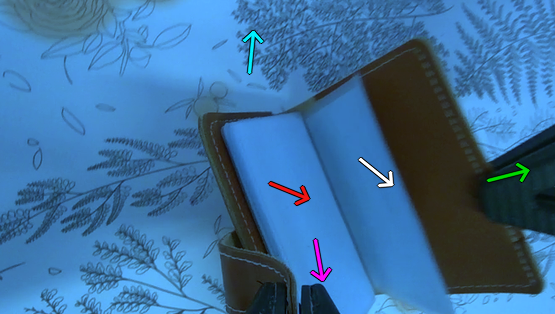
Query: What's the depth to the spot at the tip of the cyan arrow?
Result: Estimated at 18.9 centimetres.
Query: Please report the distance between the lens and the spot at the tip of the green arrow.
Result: Somewhere near 11.4 centimetres.
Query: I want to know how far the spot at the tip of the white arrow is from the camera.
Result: I'd say 12.8 centimetres.
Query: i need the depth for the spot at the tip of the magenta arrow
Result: Looks like 12.8 centimetres.
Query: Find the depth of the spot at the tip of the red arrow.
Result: Estimated at 13.5 centimetres.
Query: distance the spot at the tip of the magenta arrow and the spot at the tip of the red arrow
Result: Straight line: 2.9 centimetres.
